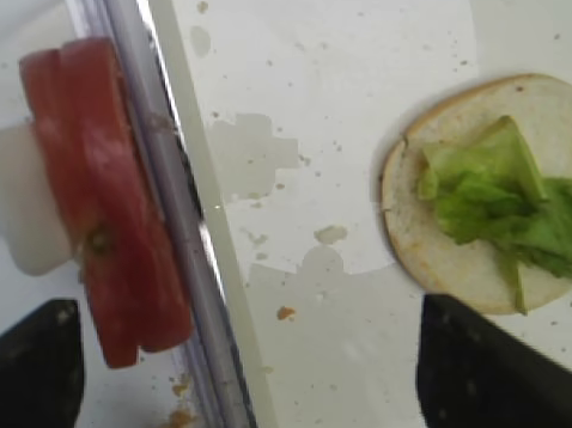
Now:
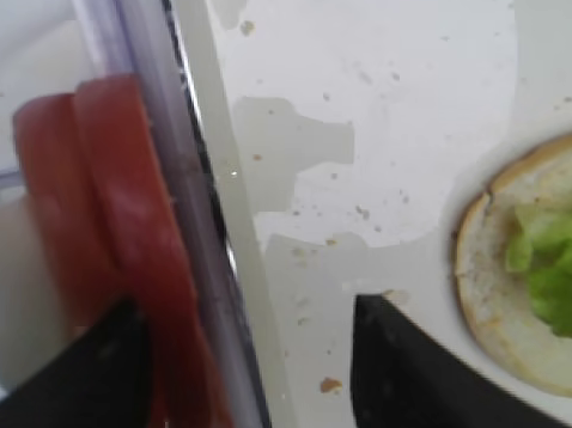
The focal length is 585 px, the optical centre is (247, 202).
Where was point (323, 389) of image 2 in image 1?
[280, 316]
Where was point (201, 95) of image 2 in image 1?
[168, 62]
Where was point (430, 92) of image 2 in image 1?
[352, 58]
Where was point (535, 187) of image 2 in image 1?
[438, 130]
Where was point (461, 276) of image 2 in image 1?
[387, 211]
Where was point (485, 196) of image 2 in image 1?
[401, 143]
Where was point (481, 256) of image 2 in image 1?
[401, 192]
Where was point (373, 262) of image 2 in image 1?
[316, 203]
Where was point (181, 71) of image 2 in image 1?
[151, 43]
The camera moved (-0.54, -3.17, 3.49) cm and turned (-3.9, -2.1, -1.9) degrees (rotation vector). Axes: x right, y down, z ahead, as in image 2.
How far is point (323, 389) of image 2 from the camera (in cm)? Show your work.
In image 1: (280, 316)
Lens distortion: small
With the camera's turn undone = (280, 316) rotated by (3.9, 2.1, 1.9) degrees = (298, 277)
Disparity in y = 277 - 389 = -112 px
Pixels from centre = 277 - 202 = 75 px
Depth = (focal length * move down - pixels from centre * move ahead) / disparity = (585 * (-3.17) - 75 * 3.49) / (-112) = (-1854.45 - 261.75) / (-112) = -2116.2 / (-112) = 18.9 cm
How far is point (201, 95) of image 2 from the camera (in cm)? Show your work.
In image 1: (168, 62)
Lens distortion: small
With the camera's turn undone = (168, 62) rotated by (3.9, 2.1, 1.9) degrees = (194, 18)
Disparity in y = 18 - 95 = -77 px
Pixels from centre = 18 - 202 = -184 px
Depth = (focal length * move down - pixels from centre * move ahead) / disparity = (585 * (-3.17) - (-184) * 3.49) / (-77) = (-1854.45 - (-642.16)) / (-77) = -1212.29 / (-77) = 15.7 cm
